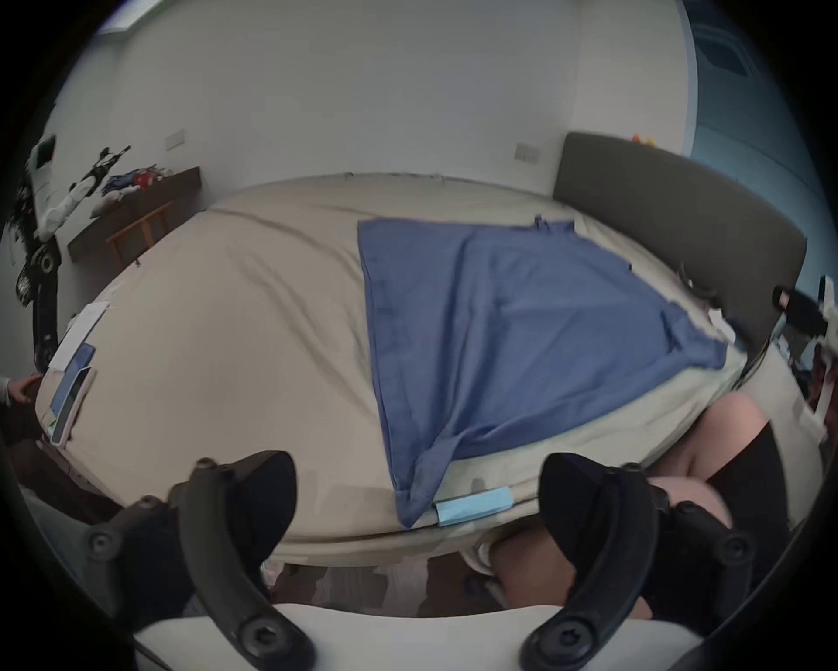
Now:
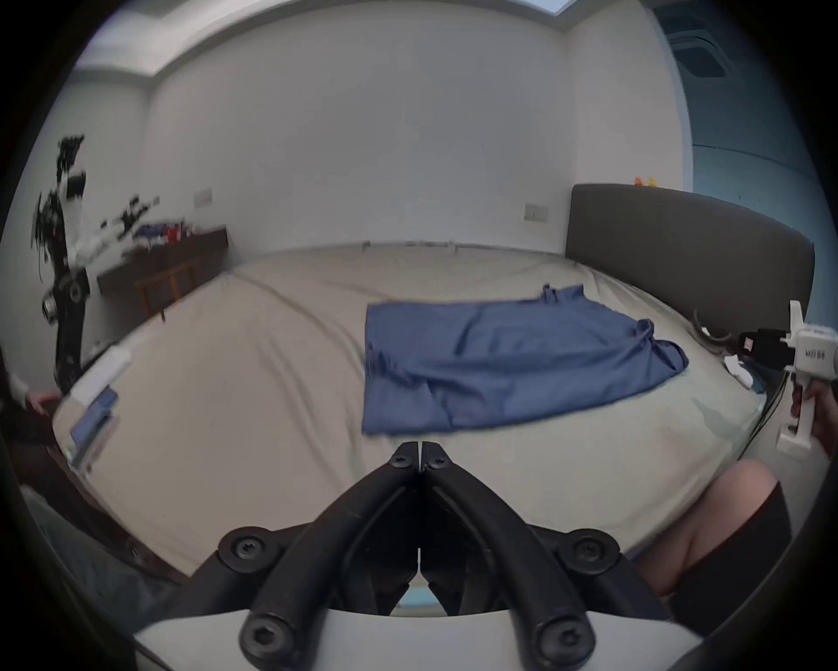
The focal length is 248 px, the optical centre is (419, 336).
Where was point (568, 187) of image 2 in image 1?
[561, 132]
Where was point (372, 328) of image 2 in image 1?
[366, 241]
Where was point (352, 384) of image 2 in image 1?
[352, 288]
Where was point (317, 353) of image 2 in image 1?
[308, 264]
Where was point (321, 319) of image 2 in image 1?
[309, 236]
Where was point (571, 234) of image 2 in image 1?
[561, 178]
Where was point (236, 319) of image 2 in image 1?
[215, 247]
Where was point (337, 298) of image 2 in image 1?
[324, 218]
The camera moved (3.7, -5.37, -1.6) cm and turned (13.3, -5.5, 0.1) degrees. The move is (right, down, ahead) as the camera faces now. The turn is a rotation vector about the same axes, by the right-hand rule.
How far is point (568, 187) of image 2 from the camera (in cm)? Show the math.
Match in image 1: (561, 132)
Lens distortion: too large to triangulate
Depth ≈ 124.0 cm
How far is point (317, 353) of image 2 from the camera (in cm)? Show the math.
Match in image 1: (308, 264)
Lens distortion: too large to triangulate
Depth ≈ 39.7 cm
